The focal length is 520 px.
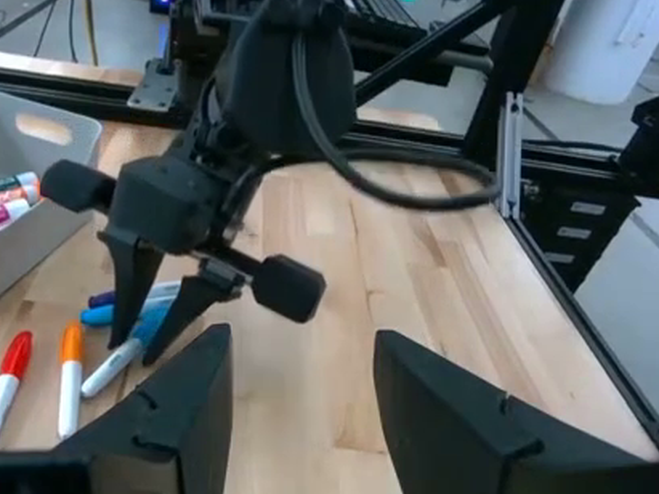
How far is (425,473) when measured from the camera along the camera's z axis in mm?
84

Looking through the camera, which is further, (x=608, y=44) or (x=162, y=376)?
(x=608, y=44)

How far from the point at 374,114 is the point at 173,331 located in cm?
51.3

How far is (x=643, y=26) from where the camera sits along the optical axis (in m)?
3.40

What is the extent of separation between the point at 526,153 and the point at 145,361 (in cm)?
59.3

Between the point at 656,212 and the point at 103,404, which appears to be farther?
the point at 656,212

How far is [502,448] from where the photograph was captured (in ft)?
0.21

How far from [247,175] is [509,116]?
1.460 ft

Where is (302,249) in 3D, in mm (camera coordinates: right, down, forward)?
(-27, 2, 475)

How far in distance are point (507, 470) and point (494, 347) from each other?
1.255ft

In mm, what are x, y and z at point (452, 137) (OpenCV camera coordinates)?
(157, -143, 707)

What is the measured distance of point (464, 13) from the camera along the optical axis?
61.7 centimetres

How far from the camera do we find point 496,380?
39.6cm

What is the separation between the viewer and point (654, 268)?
90.45 inches

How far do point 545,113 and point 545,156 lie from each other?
9.658 feet

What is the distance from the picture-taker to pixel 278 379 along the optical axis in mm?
347

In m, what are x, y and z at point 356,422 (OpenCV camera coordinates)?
(0.016, 0.113, 0.335)

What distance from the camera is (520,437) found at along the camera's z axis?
0.219 feet

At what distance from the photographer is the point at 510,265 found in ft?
1.74

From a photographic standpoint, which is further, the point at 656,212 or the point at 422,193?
the point at 656,212

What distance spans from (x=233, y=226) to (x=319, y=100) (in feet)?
0.35

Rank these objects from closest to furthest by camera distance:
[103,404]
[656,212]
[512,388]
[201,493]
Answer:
[201,493]
[103,404]
[512,388]
[656,212]

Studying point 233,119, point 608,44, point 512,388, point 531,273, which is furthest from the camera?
point 608,44
